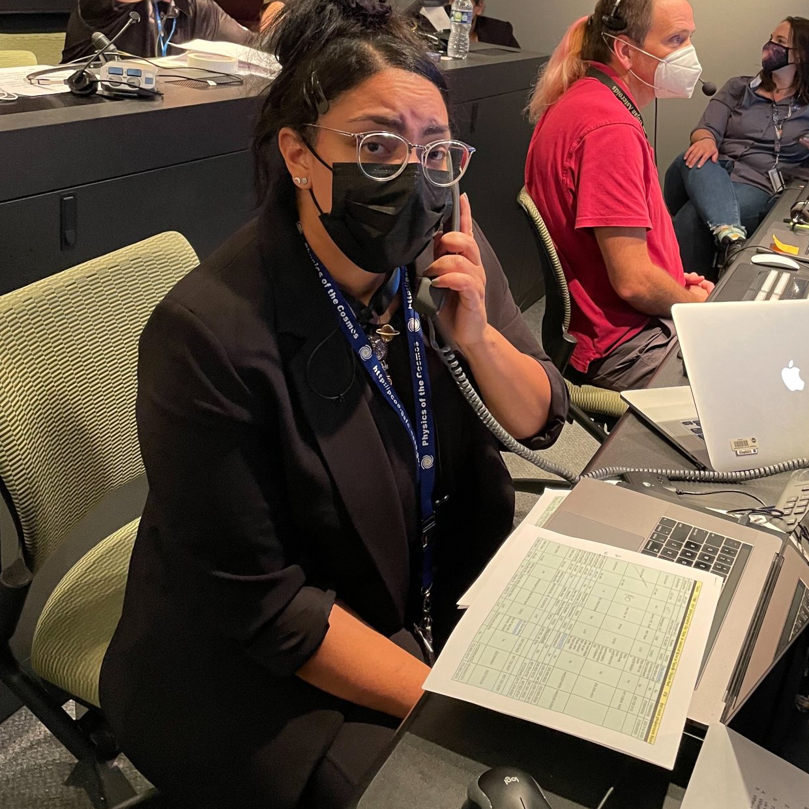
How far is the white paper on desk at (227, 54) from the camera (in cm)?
279.5
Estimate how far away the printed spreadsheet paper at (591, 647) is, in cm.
93.7
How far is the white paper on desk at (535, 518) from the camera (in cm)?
116.5
